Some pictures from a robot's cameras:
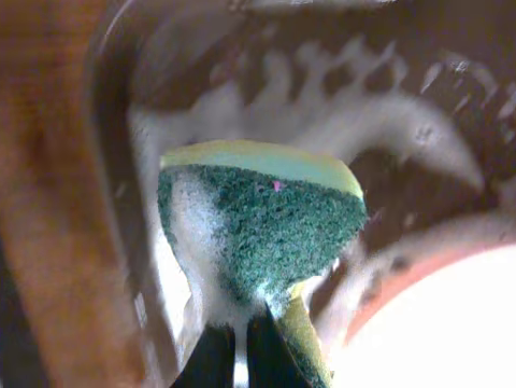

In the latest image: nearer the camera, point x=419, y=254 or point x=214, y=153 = point x=214, y=153
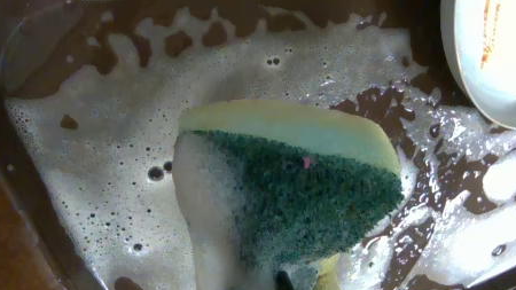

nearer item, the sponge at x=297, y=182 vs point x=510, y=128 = sponge at x=297, y=182
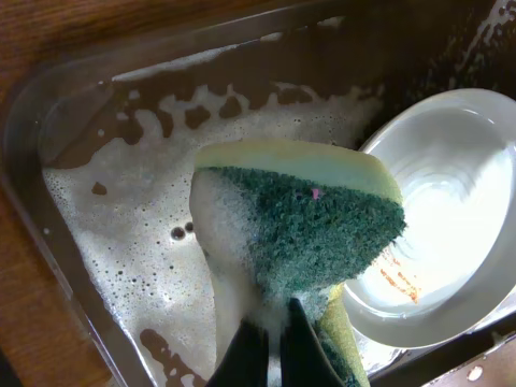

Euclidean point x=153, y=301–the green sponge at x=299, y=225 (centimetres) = 15.9
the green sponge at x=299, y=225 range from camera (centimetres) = 8.5
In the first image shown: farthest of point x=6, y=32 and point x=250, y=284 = point x=6, y=32
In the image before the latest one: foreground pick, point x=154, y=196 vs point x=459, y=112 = point x=154, y=196
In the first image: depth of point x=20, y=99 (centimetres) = 12.1
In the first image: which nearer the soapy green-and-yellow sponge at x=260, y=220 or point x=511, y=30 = soapy green-and-yellow sponge at x=260, y=220
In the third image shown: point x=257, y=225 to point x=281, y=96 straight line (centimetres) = 13.0
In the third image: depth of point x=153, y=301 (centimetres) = 21.4
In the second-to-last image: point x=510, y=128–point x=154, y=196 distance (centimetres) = 23.3
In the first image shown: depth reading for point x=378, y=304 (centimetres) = 18.7
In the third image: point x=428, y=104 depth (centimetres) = 21.2
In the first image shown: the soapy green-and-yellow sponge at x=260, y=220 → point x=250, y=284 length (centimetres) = 1.7
